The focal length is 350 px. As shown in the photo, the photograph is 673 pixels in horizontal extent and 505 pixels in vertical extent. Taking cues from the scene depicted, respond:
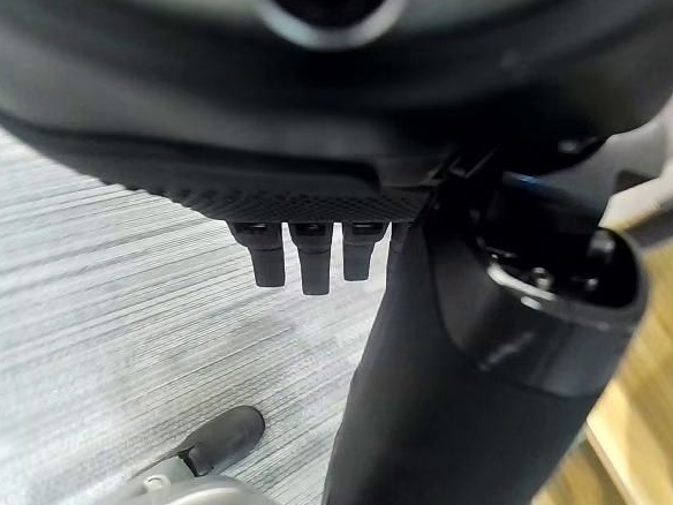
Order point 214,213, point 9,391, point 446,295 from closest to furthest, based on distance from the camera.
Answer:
point 446,295, point 214,213, point 9,391

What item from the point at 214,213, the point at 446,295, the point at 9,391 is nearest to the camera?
the point at 446,295

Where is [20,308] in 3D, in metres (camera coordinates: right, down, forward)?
(-0.413, 0.073, 0.471)

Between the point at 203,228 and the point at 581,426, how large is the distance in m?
0.574

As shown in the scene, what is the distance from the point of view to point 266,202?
0.272 feet

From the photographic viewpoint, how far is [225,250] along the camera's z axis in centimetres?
56.8

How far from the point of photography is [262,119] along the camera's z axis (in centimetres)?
5.2

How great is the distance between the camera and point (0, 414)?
0.434 meters

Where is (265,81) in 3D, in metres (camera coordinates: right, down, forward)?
(-0.009, -0.023, 0.047)

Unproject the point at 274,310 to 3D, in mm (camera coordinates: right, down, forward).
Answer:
(-99, 94, 563)

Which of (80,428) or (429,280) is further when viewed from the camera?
(80,428)

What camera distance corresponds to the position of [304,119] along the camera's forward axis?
5.1 cm

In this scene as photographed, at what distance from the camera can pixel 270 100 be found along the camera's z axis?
0.162ft

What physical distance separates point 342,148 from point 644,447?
520 mm

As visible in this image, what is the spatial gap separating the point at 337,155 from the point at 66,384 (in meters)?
0.566

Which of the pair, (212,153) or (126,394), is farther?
(126,394)

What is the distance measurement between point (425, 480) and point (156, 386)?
1.700 ft

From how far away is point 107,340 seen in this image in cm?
48.7

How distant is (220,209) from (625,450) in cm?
49.2

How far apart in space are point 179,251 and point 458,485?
553 mm

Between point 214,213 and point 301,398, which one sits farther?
point 301,398

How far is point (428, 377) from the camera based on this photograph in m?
0.060

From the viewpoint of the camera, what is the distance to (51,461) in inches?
17.13
